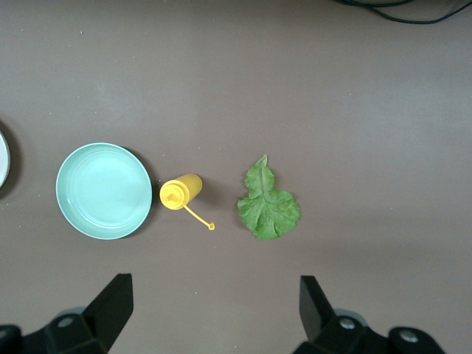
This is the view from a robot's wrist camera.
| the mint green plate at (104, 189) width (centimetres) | 20 |
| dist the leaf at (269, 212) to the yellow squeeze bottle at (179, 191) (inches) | 8 |
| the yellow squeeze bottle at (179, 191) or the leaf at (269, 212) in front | yellow squeeze bottle |
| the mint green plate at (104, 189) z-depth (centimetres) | 59 |
